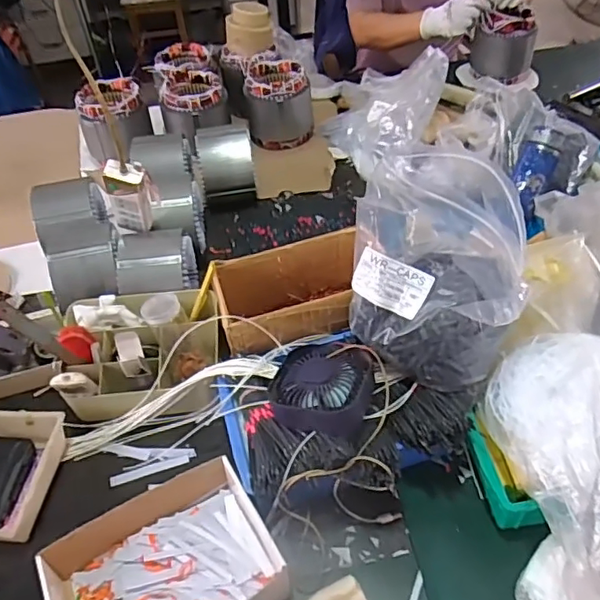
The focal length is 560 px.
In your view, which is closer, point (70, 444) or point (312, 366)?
point (312, 366)

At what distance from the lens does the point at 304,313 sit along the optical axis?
0.820 metres

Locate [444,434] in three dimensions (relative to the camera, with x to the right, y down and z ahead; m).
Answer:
(0.174, 0.163, 0.672)

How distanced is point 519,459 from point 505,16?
4.199 ft

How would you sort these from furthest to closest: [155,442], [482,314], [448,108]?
[448,108], [155,442], [482,314]

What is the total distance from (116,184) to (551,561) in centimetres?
77.2

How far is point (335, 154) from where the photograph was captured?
1.357 m

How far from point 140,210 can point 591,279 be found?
689mm

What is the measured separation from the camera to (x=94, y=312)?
868 millimetres

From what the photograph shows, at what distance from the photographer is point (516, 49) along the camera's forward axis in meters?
1.466

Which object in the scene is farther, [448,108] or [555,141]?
[448,108]

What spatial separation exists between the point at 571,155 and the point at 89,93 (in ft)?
3.478

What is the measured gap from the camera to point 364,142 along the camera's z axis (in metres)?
1.269

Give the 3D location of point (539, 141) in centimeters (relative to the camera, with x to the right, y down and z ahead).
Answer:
(41.4, -27.4, 96.3)

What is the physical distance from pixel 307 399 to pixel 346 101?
1.009 metres

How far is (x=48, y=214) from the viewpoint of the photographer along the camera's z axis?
100.9cm

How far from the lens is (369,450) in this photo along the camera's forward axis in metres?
0.656

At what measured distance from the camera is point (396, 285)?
69.0 cm

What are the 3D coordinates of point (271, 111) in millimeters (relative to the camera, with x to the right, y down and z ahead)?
(-67, -445, 1320)

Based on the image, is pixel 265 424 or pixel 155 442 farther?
pixel 155 442

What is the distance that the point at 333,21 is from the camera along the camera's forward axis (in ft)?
7.372

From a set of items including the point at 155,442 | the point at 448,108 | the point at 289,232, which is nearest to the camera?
the point at 155,442

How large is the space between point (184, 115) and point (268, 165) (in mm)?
224
